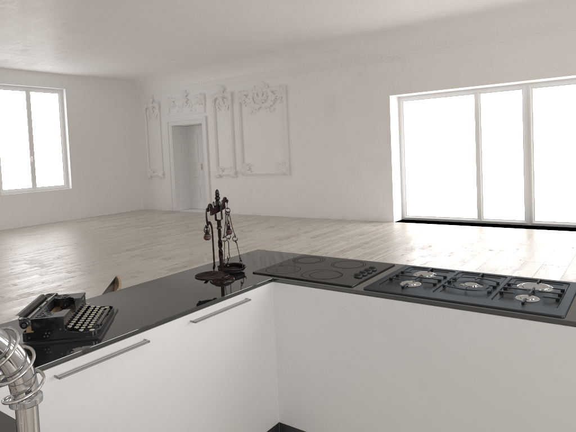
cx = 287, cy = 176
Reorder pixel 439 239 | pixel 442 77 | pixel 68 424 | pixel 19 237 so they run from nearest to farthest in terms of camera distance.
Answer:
pixel 68 424 → pixel 439 239 → pixel 442 77 → pixel 19 237

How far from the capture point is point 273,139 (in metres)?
11.9

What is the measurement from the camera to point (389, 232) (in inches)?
358

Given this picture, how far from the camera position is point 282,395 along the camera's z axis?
265 cm

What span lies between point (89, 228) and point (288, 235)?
504cm

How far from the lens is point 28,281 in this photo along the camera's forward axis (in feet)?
21.4

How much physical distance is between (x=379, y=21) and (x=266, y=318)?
7.51 m

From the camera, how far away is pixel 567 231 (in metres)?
8.37

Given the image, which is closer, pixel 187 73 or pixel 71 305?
pixel 71 305

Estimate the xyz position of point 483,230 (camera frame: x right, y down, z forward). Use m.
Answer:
(3.47, 0.96, 8.83)

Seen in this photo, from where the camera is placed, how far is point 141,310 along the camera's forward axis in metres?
2.17

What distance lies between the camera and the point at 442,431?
7.01ft

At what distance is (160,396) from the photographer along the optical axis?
2.03 metres

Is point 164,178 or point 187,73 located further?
point 164,178

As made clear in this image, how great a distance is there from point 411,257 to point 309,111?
524 cm

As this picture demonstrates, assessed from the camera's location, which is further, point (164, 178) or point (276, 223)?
point (164, 178)

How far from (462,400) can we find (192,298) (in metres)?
1.25

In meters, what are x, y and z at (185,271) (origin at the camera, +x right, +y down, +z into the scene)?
(-0.59, 0.55, 2.86)

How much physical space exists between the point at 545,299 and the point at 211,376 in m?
1.49

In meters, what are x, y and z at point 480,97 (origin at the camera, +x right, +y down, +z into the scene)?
(3.67, -1.51, 9.51)

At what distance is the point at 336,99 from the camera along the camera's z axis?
10860mm

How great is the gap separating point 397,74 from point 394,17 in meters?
1.49

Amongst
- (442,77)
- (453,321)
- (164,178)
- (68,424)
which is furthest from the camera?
(164,178)
